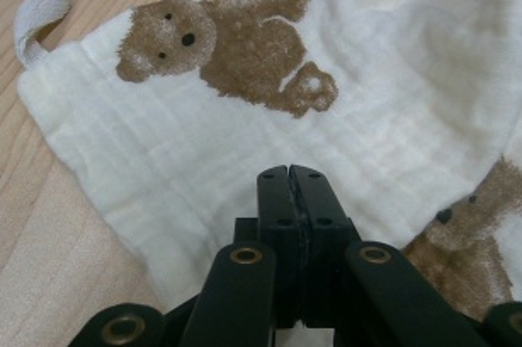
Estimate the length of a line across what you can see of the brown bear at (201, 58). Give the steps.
Actual size ≈ 6.3 cm
Opposite edges: (121, 58), (303, 58)
Size in pixels = 303 - 121 = 182 px
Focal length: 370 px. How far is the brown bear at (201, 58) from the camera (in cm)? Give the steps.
Depth = focal length · actual size / size in pixels = 370 · 6.3 / 182 = 12.8 cm
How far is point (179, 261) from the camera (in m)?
0.111
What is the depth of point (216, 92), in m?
0.125
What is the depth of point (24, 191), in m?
0.113
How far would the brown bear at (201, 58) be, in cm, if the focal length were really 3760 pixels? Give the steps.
Depth = focal length · actual size / size in pixels = 3760 · 6.3 / 182 = 130.2 cm
